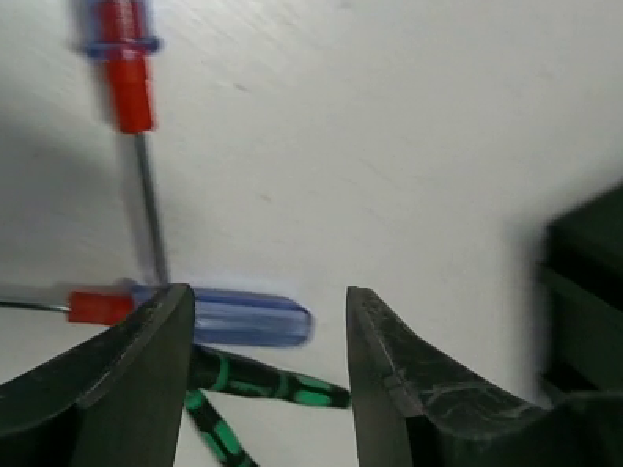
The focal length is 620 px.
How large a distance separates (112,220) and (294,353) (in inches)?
4.43

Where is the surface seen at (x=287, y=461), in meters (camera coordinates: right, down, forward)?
(-0.013, 0.120, 0.323)

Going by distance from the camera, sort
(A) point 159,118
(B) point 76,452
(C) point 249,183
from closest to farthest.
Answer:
(B) point 76,452, (A) point 159,118, (C) point 249,183

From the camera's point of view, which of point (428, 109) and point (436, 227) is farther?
point (436, 227)

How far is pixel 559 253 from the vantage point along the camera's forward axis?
33.2cm

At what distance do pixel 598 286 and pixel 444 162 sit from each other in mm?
103

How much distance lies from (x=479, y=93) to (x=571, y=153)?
0.076 metres

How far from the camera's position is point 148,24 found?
200mm

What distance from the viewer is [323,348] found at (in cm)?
30.1

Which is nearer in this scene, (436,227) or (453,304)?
(436,227)

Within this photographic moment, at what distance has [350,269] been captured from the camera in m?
0.288

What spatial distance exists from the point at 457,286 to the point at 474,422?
0.857 feet

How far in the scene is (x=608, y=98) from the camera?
0.316 meters

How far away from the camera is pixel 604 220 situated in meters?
0.321

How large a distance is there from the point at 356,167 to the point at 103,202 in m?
0.106

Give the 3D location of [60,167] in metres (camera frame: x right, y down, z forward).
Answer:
(-0.087, -0.023, 0.211)

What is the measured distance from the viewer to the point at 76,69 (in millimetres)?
200

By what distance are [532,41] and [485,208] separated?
8.1 cm

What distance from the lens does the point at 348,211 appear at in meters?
0.273

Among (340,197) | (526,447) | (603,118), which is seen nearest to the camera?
(526,447)

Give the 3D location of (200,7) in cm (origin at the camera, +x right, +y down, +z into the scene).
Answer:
(-3.8, -7.7, 20.9)

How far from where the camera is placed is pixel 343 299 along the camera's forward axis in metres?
0.294

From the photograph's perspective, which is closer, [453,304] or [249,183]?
[249,183]
